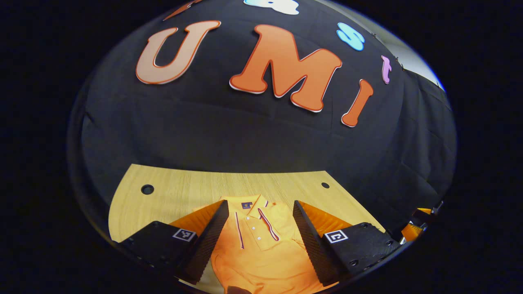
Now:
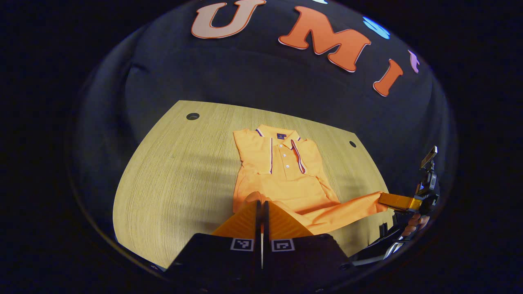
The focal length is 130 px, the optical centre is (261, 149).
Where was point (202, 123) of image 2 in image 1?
[158, 198]
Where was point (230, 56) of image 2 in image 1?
[172, 112]
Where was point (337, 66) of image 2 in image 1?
[302, 108]
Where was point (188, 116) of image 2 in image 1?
[142, 189]
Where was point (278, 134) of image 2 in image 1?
[242, 204]
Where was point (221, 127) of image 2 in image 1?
[177, 203]
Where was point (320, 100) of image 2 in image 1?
[285, 151]
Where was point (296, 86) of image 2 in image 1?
[254, 141]
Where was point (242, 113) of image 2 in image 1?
[197, 180]
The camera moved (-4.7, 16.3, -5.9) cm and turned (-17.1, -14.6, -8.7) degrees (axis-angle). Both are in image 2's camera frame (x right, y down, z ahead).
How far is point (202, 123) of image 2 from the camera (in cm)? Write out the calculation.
In image 1: (158, 198)
Lens distortion: too large to triangulate
Depth by eye ≈ 51.4 cm
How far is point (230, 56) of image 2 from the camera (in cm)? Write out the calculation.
In image 1: (172, 112)
Lens distortion: too large to triangulate
Depth by eye ≈ 41.5 cm
